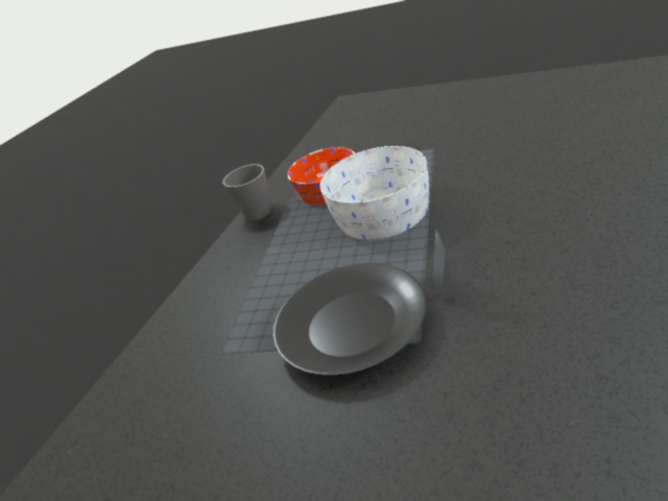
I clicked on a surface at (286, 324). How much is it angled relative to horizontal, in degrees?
26
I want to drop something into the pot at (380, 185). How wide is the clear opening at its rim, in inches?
7.2
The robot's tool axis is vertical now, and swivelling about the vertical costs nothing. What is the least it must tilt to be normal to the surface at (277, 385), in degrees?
0
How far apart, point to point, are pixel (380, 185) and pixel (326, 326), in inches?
14.5
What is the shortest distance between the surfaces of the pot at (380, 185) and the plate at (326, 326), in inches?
3.4
